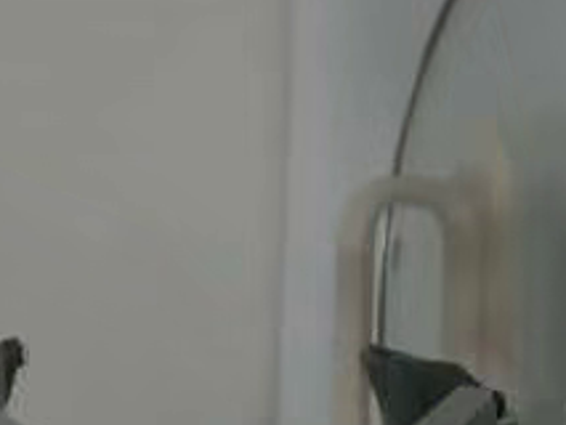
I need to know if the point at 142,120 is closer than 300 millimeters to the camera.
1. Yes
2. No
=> 2.
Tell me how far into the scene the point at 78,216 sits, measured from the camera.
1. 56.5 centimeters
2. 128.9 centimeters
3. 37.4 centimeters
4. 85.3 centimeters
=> 1.
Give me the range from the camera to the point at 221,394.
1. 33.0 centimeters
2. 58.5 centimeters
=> 2.
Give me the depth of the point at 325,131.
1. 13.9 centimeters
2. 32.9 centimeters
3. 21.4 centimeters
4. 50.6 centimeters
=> 4.
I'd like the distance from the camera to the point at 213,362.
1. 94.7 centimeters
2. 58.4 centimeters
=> 2.
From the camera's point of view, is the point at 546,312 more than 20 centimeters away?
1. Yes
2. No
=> 1.
